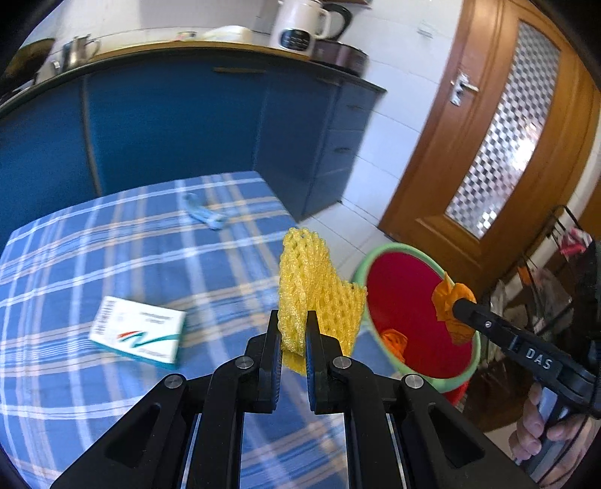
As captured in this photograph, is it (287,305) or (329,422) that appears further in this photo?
(329,422)

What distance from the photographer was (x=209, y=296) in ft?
0.716

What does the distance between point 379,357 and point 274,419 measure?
0.393ft

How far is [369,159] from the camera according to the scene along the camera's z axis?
1.198 metres

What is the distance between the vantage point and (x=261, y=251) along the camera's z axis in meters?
0.277

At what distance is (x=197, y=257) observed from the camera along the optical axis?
0.248 m

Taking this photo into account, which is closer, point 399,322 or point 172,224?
point 172,224

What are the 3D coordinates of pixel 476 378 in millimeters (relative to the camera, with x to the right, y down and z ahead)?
(552, 371, 468)

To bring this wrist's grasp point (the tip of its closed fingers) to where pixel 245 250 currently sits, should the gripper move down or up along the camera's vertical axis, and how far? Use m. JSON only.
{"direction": "up", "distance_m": 0.043}

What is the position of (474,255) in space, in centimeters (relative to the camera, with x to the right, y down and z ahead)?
(98.1, -1.0, 98.7)

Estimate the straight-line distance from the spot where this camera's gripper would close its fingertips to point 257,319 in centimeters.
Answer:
9.4

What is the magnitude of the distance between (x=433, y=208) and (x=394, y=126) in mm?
481

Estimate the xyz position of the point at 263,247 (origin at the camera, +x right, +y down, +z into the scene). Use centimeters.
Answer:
(-4.0, -1.1, 28.2)

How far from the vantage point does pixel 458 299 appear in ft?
0.501

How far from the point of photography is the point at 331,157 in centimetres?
102.4

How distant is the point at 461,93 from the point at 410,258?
3.181ft

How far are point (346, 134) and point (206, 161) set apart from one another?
29.44 inches

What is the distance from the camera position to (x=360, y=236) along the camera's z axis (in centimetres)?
127.6

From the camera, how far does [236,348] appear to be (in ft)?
0.619

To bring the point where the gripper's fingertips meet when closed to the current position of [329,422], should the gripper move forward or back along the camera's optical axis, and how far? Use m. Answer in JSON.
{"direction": "forward", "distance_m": 0.025}

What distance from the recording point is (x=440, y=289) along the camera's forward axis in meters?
0.191

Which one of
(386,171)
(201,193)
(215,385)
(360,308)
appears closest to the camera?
(215,385)

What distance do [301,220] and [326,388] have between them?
1.191 metres

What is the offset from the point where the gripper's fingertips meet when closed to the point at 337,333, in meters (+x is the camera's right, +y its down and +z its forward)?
(0.026, 0.011, 0.004)

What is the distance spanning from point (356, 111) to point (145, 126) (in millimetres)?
931

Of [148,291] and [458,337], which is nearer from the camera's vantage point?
[458,337]

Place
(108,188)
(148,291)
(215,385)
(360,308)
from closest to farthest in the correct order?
(215,385) < (360,308) < (148,291) < (108,188)
